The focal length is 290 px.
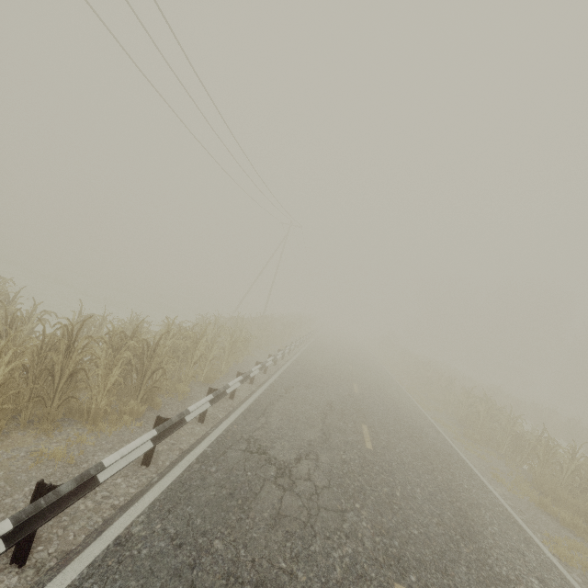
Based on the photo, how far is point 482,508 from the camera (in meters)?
6.86

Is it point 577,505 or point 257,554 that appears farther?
point 577,505

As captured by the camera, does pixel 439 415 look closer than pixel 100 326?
No

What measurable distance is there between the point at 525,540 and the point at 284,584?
19.4ft

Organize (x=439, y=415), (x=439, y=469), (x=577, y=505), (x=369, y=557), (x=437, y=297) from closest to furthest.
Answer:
(x=369, y=557) < (x=439, y=469) < (x=577, y=505) < (x=439, y=415) < (x=437, y=297)

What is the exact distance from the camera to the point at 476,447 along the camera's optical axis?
1205 cm

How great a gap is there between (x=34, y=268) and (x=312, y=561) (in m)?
30.8

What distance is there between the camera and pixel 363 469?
22.2 feet

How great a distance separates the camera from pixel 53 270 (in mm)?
26688

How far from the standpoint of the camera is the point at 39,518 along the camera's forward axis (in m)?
2.83

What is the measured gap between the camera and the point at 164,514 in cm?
399

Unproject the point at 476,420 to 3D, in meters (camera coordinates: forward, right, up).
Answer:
(13.90, 8.62, -5.97)

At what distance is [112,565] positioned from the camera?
317 cm

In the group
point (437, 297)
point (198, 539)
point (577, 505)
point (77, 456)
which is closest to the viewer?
point (198, 539)

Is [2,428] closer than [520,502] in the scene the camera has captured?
Yes

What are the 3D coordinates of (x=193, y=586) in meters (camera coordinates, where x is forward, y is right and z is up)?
(3.17, -1.08, -3.15)

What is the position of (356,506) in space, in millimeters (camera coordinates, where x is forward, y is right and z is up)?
(5324, 1140, -3852)

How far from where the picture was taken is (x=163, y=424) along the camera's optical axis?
4750 millimetres

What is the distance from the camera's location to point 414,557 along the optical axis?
454 centimetres
